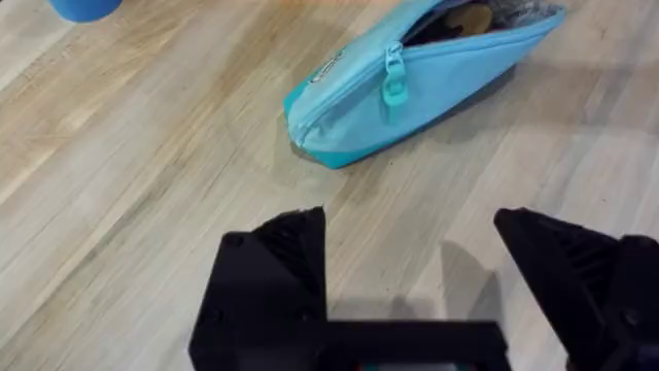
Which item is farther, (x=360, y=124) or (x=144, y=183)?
(x=144, y=183)

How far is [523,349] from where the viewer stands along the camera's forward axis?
10.96 inches

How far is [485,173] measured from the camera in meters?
0.32

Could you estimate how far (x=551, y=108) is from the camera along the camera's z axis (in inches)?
13.53

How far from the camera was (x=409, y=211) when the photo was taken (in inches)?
12.34

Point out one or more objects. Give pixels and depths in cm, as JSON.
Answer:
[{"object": "bag", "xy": [412, 87], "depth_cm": 27.6}]

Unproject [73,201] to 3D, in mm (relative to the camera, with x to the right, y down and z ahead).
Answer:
(-215, 10, 319)

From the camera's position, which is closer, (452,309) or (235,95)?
(452,309)

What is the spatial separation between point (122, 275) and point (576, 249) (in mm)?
305

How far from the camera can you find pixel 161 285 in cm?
29.6

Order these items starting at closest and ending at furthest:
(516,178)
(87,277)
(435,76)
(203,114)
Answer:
1. (435,76)
2. (87,277)
3. (516,178)
4. (203,114)

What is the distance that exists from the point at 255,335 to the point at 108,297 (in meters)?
0.22

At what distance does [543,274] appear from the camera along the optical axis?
14.2 centimetres

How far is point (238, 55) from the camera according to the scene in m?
0.36

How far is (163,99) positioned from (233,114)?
69 millimetres

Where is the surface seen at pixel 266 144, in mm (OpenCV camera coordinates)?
(-54, -40, 334)

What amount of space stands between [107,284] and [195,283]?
69 mm

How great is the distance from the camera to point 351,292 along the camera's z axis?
29.3cm
